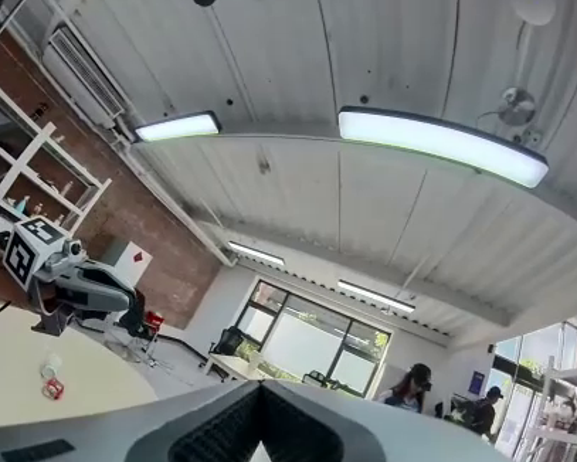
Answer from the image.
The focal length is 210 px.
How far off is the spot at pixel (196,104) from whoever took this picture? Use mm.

roughly 2149 millimeters

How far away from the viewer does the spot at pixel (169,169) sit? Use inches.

roughly 140.2 inches

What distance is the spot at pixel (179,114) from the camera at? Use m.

roughly 2.349 meters

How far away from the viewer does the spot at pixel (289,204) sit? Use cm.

roughly 304.7 centimeters

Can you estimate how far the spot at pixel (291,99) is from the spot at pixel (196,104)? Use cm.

roughly 110.9 centimeters

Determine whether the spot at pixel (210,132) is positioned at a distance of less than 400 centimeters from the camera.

yes

